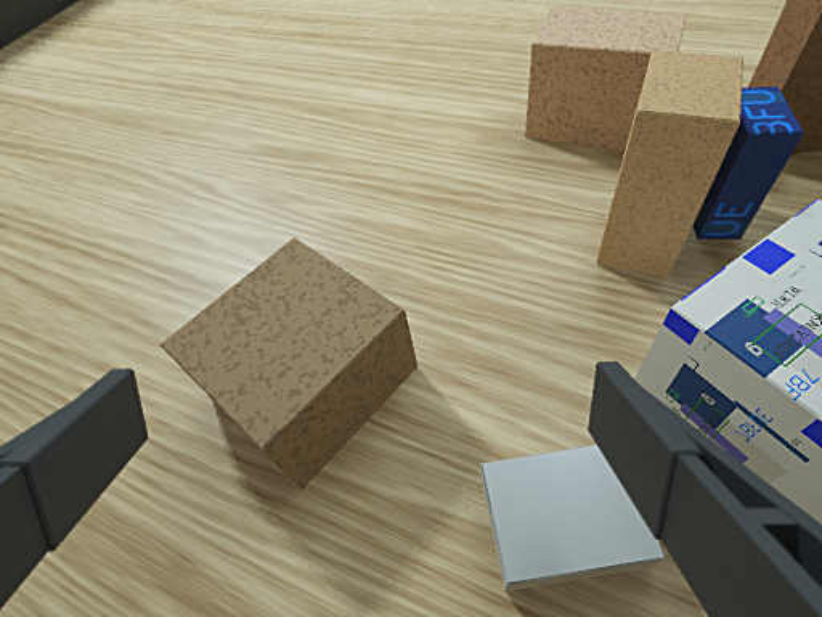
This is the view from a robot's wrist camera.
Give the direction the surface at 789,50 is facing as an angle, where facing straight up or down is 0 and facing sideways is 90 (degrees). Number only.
90
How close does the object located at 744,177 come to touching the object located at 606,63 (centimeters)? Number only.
4.4
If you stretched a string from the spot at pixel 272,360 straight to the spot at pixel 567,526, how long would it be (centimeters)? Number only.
13.7
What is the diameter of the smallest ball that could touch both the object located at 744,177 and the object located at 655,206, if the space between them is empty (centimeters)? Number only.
0.7
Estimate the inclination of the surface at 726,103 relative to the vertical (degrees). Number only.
90
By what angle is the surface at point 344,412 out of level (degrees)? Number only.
90
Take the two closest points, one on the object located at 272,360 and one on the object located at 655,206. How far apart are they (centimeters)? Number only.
12.2
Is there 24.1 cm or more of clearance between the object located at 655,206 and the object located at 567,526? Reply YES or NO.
NO
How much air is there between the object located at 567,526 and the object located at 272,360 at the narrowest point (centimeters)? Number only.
6.0
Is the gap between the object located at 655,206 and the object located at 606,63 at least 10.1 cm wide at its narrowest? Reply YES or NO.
NO
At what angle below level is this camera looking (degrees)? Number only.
53
